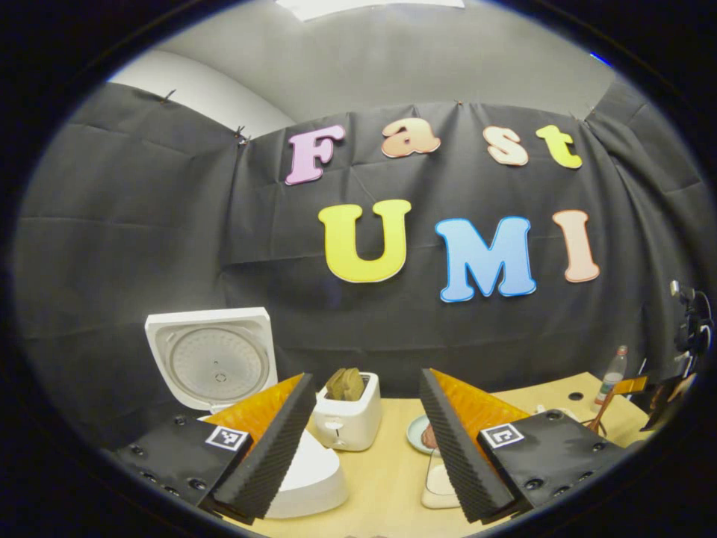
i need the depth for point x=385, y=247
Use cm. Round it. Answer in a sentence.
Seen from the camera, point x=385, y=247 lies at a depth of 85 cm.
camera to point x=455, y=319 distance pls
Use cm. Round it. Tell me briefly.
Looking through the camera, point x=455, y=319 is about 76 cm away.
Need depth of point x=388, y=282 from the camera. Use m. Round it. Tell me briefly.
The distance between the lens and point x=388, y=282 is 0.84 m.
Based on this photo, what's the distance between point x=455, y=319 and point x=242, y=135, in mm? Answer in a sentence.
A string stretched from point x=455, y=319 to point x=242, y=135 would measure 1599 mm.
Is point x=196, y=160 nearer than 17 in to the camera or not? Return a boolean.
False
